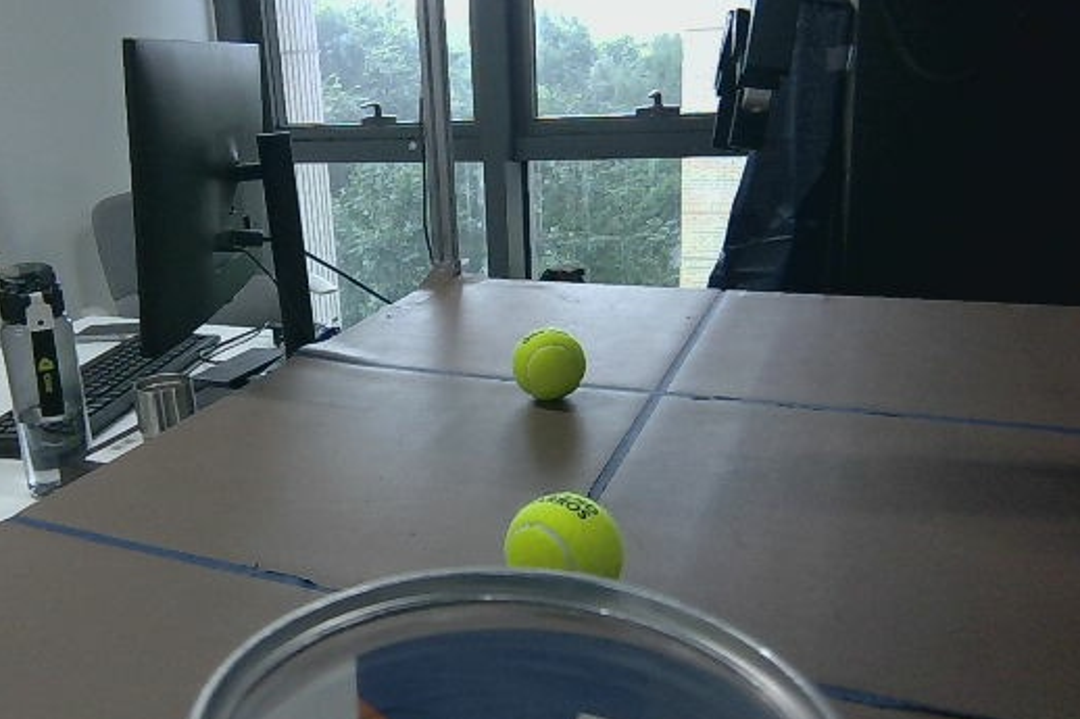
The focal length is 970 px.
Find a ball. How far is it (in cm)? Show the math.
Position in the image: (561, 530)
Endpoints: (508, 525), (620, 538)
Size in pixels = sqrt((620 - 508)**2 + (538 - 525)**2) = 113 px
Real size ~ 6.3 cm
Depth = focal length * real size / size in pixels = 970 * 6.3 / 113 = 54.1 cm
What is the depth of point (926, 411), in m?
0.820
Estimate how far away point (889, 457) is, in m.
0.738
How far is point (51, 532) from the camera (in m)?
0.701
